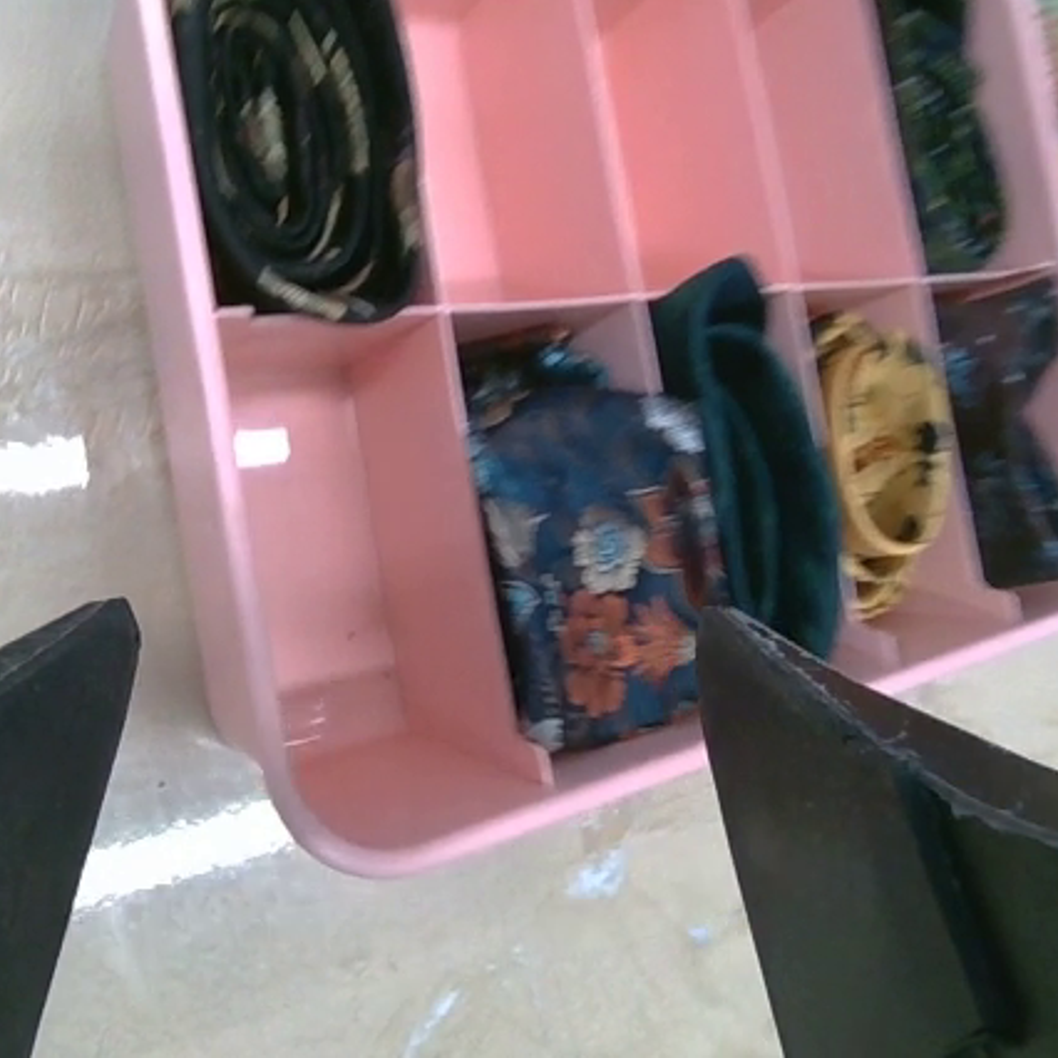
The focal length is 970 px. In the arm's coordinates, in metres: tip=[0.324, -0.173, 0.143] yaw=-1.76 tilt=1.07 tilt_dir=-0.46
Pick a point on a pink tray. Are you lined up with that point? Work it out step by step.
Pink tray: at (644, 45)
Where the gripper would land, going straight down: (218, 632)
Offset right in the image ≈ 0.120 m
Offset up in the image ≈ 0.188 m
Image right, in the arm's axes = (cos(yaw), sin(yaw)) = (cos(-1.76), sin(-1.76)) = (-0.188, -0.982)
Image up, in the arm's axes = (-sin(yaw), cos(yaw)) = (0.982, -0.188)
Move = offset right × image right + offset up × image up = 0.120 × (-0.188, -0.982) + 0.188 × (0.982, -0.188) = (0.162, -0.153) m
Goal = tip + move = (0.324, -0.173) + (0.162, -0.153) = (0.486, -0.326) m
Length of the move = √(0.162² + (-0.153)²) = 0.223 m
Lined up (within 0.02 m)? 0.223 ≥ 0.02, so no
